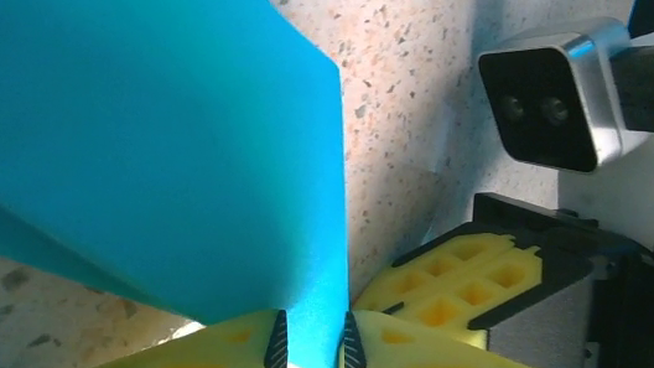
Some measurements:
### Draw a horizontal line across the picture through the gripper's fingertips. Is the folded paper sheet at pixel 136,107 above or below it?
above

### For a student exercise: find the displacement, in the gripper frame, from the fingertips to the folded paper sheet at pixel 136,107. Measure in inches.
1.2 inches to the left, 1.7 inches up, 0.2 inches forward

